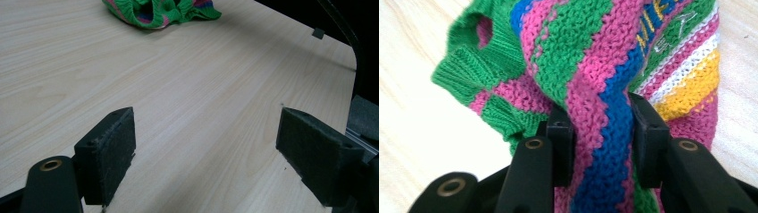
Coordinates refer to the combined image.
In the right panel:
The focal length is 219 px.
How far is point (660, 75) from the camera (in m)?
0.093
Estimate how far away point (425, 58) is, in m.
0.150
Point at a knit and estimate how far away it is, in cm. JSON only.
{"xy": [589, 38], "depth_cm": 7.8}
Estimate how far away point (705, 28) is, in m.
0.089
